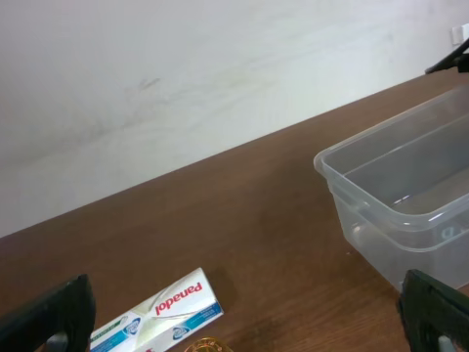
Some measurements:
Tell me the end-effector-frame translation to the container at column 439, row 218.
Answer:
116 millimetres to the right, 35 millimetres down, 92 millimetres forward
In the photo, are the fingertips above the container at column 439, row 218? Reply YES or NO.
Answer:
NO
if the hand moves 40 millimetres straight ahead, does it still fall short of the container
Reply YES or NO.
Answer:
YES
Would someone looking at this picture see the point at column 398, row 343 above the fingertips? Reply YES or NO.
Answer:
NO
